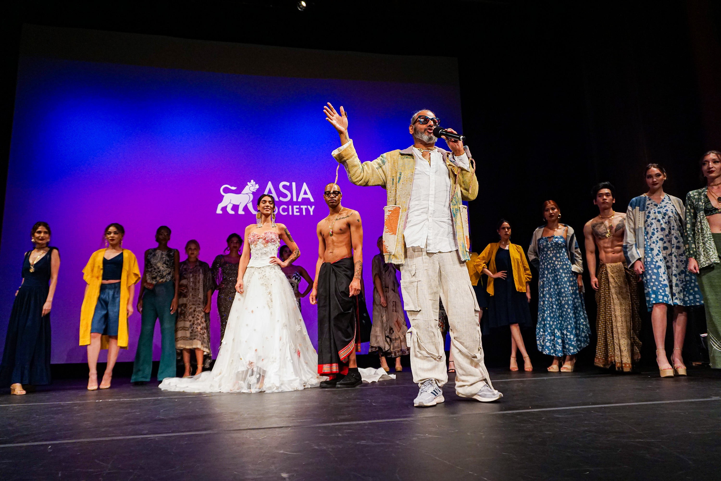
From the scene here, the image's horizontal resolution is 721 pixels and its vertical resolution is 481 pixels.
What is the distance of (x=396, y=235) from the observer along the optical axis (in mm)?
2850

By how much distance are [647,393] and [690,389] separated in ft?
1.09

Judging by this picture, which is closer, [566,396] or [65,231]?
[566,396]

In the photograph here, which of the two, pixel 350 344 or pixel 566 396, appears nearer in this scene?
pixel 566 396

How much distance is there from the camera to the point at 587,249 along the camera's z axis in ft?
15.7

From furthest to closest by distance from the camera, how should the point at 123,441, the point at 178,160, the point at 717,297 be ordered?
1. the point at 178,160
2. the point at 717,297
3. the point at 123,441

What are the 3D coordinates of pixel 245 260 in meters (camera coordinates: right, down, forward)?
(-1.06, 0.18, 4.63)

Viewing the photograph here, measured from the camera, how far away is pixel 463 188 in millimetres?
3021

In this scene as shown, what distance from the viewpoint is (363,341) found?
518 centimetres

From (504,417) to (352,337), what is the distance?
7.01 feet

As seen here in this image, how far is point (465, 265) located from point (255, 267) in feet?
7.35

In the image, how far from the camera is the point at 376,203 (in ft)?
22.2

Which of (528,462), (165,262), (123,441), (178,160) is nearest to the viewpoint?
(528,462)

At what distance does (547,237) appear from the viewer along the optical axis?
5105 mm

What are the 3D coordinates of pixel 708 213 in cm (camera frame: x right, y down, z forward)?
(253, -20, 367)

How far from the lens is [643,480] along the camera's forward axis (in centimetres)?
129

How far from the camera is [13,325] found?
4.52 m

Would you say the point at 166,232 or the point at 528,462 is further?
the point at 166,232

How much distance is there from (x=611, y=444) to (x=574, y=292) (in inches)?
140

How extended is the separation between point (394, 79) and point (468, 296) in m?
4.96

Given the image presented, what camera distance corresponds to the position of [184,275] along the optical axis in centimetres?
574

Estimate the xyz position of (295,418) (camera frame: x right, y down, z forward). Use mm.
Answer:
(-310, 848, 2398)

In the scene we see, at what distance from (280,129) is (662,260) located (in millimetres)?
4722
